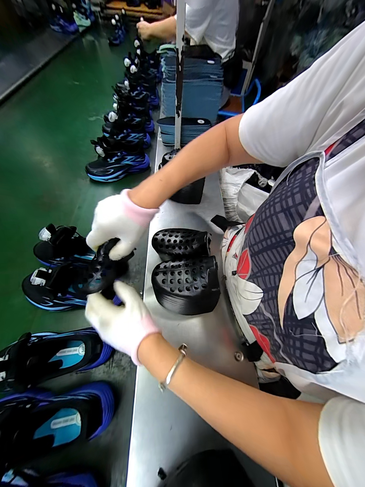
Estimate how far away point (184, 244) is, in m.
0.311
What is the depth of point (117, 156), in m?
0.521
